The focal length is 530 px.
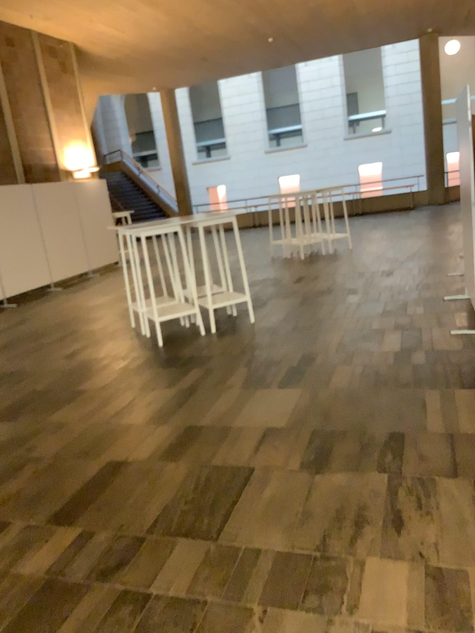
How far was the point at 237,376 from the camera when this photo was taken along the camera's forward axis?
421 centimetres

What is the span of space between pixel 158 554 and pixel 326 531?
2.32 feet

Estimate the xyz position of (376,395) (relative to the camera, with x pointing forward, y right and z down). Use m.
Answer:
(3.48, 0.91, 0.56)

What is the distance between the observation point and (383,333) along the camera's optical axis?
4.65 metres

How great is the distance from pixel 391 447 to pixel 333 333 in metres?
2.12

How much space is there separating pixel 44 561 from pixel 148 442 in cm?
105

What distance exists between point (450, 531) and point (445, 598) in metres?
0.37

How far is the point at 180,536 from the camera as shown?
90.9 inches

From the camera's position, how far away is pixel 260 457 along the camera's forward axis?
114 inches

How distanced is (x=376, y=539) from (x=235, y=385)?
78.6 inches

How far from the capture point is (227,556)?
2.14m

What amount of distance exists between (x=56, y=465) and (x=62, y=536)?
0.75 metres

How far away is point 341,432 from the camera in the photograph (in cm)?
305

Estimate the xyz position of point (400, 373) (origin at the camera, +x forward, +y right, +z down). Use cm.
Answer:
(378, 117, 45)

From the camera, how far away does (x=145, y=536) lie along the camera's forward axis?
7.68ft

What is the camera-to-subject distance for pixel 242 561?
6.91ft

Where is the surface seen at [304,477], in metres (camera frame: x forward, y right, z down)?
(2.64, 0.34, 0.83)

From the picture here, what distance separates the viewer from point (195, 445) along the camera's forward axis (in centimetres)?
314
